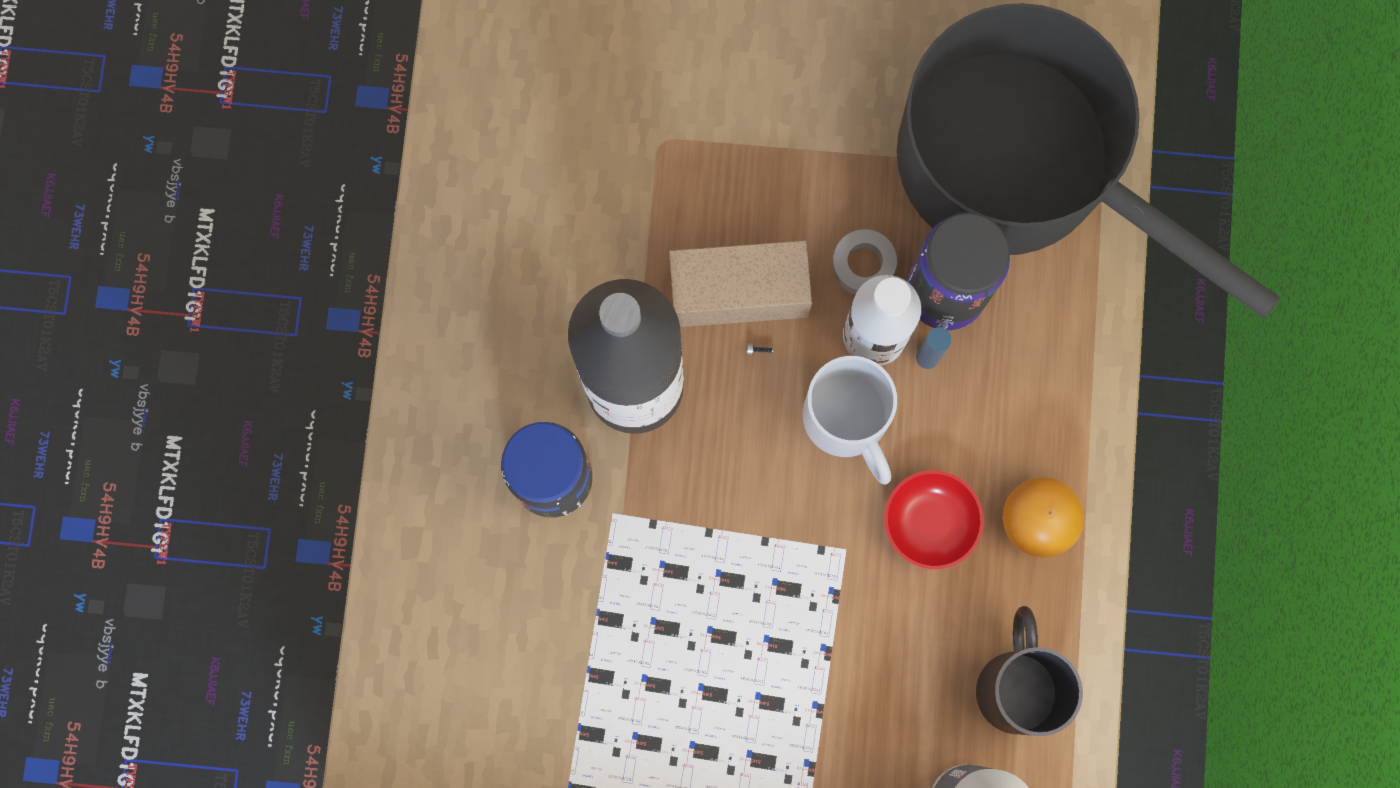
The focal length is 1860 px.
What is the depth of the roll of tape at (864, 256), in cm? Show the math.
True span ≈ 6.0 cm
Edges: (833, 273), (891, 243)
Apparent span = √((891 − 833)² + (273 − 243)²) = 65 px
Distance from the camera = focal length × true span / apparent span = 1860 × 6.0 / 65 = 171.7 cm
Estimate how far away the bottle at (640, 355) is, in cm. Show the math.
True span ≈ 8.3 cm
Edges: (573, 359), (681, 353)
Apparent span = √((681 − 573)² + (359 − 353)²) = 108 px
Distance from the camera = focal length × true span / apparent span = 1860 × 8.3 / 108 = 142.9 cm
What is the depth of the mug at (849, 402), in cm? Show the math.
True span ≈ 8.9 cm
Edges: (845, 456), (854, 356)
Apparent span = √((854 − 845)² + (456 − 356)²) = 100 px
Distance from the camera = focal length × true span / apparent span = 1860 × 8.9 / 100 = 165.5 cm
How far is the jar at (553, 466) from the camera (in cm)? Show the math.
True span ≈ 7.0 cm
Edges: (509, 488), (584, 451)
Apparent span = √((584 − 509)² + (488 − 451)²) = 84 px
Distance from the camera = focal length × true span / apparent span = 1860 × 7.0 / 84 = 155.0 cm
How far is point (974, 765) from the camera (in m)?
1.580
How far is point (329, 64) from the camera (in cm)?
263.6
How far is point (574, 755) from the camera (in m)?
1.620
